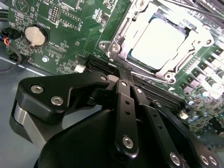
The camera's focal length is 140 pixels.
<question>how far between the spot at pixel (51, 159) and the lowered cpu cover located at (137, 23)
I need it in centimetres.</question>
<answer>12.3 centimetres</answer>
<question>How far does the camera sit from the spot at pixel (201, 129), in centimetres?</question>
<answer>22.2 centimetres</answer>
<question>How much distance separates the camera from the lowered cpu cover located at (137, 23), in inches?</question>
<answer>5.1 inches</answer>
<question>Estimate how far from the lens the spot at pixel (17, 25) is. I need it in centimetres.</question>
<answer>14.0 centimetres</answer>
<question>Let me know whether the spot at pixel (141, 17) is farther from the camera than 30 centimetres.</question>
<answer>Nope</answer>
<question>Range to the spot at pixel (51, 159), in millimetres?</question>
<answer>51 millimetres</answer>
